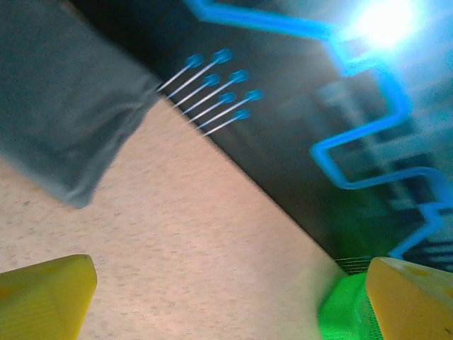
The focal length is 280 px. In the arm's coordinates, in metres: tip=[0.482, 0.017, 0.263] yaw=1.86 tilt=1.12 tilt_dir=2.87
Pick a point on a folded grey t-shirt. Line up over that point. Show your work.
Folded grey t-shirt: pixel (64, 100)
Going straight down, the gripper lands at: (25, 277)
Error right in the picture ≈ -0.017 m, after correcting for the viewing angle (in raw pixels, the point is right of the landing spot)
Error up in the picture ≈ 0.179 m
Picture right, in the arm's axes = (cos(yaw), sin(yaw)) = (cos(1.86), sin(1.86)) = (-0.285, 0.958)
Picture up, in the arm's axes = (-sin(yaw), cos(yaw)) = (-0.958, -0.285)
Move = error right × picture right + error up × picture up = -0.017 × (-0.285, 0.958) + 0.179 × (-0.958, -0.285) = (-0.167, -0.067) m
Target = tip + move = (0.482, 0.017) + (-0.167, -0.067) = (0.315, -0.050) m
Distance to move = √((-0.167)² + (-0.067)²) = 0.180 m
Lined up before the move (within 0.02 m)? 0.180 ≥ 0.02, so no
